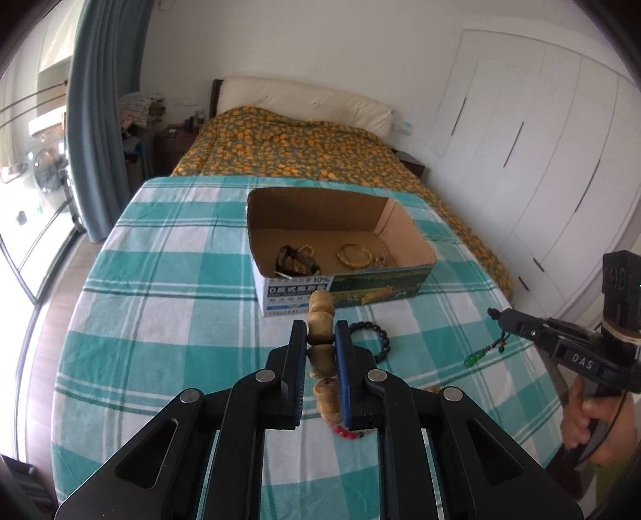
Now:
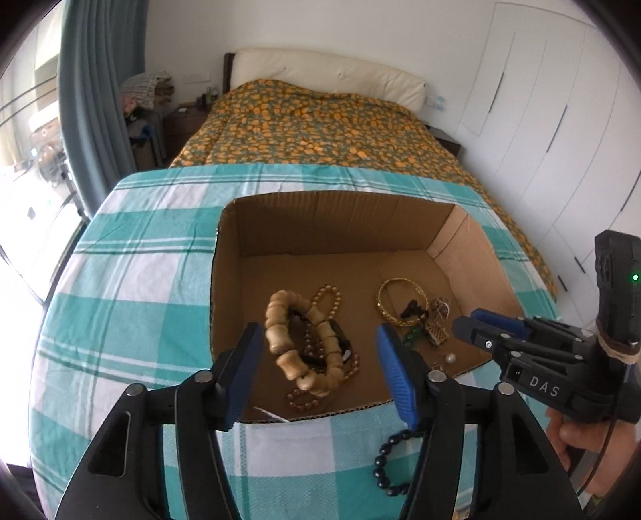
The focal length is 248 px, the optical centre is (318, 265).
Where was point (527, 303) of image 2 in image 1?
[457, 268]
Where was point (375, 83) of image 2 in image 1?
[346, 111]
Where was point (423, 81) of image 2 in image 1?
[391, 108]
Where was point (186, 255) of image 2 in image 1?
[213, 227]
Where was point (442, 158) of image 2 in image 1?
[405, 178]
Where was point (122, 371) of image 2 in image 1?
[170, 291]
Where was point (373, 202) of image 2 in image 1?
[333, 194]
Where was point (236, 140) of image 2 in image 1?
[223, 161]
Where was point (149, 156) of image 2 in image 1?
[139, 172]
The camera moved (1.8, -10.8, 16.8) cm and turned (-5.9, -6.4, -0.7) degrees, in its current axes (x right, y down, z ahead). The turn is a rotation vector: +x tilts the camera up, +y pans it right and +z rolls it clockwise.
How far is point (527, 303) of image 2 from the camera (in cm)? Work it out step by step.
In image 1: (457, 268)
Lens distortion: too large to triangulate
Estimated depth ~ 32.0 cm
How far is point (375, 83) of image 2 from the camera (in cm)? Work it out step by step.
In image 1: (346, 111)
Lens distortion: too large to triangulate
Estimated depth ~ 161.4 cm
